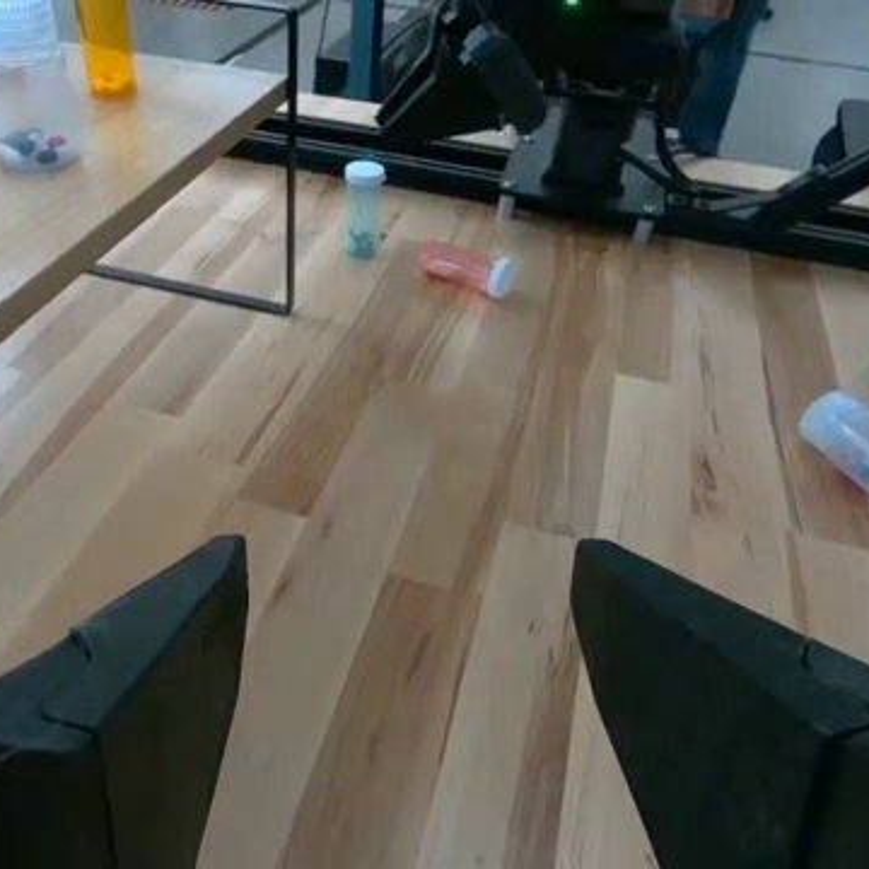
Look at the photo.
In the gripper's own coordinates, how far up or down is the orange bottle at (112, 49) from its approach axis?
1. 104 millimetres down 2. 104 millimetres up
2
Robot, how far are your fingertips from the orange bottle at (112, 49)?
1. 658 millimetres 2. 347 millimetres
2
